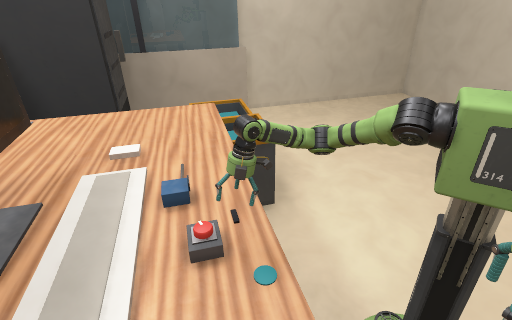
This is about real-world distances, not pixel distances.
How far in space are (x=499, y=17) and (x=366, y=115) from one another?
188.1 cm

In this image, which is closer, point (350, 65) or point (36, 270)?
point (36, 270)

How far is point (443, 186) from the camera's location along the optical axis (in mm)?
695

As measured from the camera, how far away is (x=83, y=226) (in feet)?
3.244

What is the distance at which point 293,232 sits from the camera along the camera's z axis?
7.258 feet

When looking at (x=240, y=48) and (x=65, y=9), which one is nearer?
(x=65, y=9)

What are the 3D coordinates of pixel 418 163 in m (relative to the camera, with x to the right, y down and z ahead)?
(1.695, 0.036, 3.091)

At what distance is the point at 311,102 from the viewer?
497.5cm

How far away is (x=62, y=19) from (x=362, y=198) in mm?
3049

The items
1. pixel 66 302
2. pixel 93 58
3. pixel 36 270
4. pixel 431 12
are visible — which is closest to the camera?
pixel 66 302

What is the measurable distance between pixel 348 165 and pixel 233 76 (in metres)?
2.206

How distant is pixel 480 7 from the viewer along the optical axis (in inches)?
150.28

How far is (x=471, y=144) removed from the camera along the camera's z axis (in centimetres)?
63.0

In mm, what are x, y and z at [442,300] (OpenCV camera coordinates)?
(651, 491, 1035)

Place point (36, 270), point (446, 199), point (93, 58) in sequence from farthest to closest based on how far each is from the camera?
point (93, 58) > point (446, 199) > point (36, 270)

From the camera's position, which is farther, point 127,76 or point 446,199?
point 127,76

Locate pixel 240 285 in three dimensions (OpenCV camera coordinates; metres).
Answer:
(-0.042, 0.341, 0.806)

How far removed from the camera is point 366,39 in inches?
186.11

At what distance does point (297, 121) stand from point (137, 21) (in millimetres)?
2440

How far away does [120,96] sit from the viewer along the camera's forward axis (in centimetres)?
325.1

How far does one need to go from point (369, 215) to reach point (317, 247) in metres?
0.585

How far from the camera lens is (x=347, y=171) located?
9.761ft

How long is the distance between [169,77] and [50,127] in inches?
95.99
